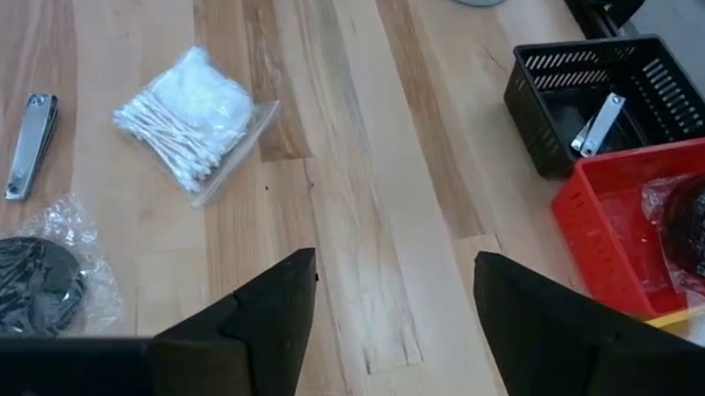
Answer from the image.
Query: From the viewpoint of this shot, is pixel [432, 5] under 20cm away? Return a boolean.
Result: false
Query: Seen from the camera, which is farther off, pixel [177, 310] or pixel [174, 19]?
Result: pixel [174, 19]
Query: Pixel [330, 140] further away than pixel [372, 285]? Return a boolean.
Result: true
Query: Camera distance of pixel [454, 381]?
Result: roughly 24.8cm
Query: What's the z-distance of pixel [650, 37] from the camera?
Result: roughly 33.5cm
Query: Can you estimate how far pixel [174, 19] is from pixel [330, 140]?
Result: roughly 18.3cm
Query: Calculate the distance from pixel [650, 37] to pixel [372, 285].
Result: roughly 33.4cm
